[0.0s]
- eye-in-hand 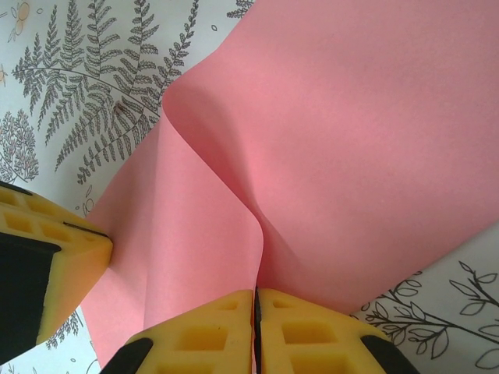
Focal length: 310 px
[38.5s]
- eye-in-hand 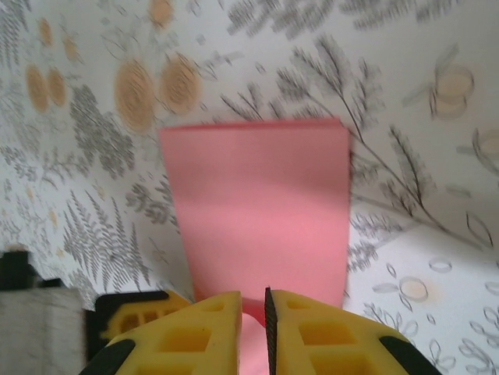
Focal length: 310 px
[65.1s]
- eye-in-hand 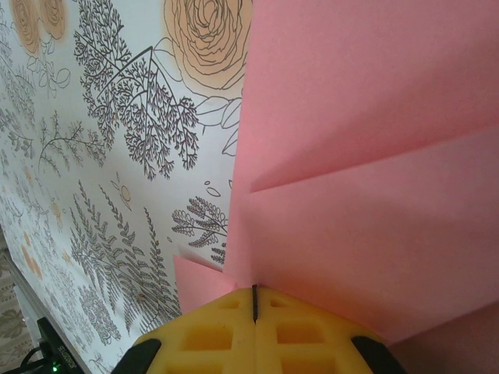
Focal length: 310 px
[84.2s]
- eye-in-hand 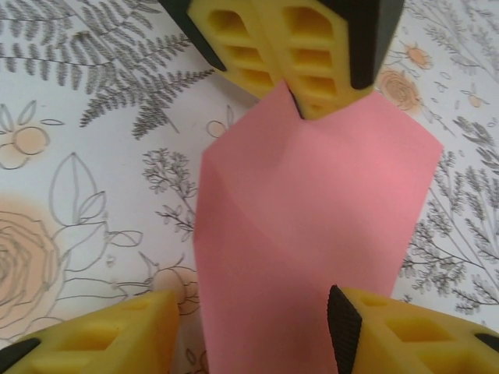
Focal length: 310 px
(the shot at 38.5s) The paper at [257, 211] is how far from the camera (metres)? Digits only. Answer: 0.140
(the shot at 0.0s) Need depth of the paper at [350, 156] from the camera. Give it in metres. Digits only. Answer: 0.084
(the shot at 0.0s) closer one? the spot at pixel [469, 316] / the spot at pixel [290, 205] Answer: spot at pixel [469, 316]
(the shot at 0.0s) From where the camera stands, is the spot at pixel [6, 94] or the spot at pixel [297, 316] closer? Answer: spot at pixel [297, 316]
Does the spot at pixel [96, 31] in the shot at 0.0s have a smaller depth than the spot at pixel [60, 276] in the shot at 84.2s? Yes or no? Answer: no
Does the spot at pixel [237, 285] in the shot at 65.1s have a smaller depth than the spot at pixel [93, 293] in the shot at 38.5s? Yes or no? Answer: yes
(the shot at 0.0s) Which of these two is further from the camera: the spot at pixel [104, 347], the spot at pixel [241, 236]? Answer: spot at pixel [104, 347]
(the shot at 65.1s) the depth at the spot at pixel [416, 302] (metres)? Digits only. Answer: 0.060
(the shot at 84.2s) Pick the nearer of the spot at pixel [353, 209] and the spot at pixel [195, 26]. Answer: spot at pixel [195, 26]
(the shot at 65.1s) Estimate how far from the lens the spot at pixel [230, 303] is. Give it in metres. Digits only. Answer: 0.080
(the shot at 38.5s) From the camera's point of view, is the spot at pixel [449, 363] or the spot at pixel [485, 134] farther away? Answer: spot at pixel [449, 363]
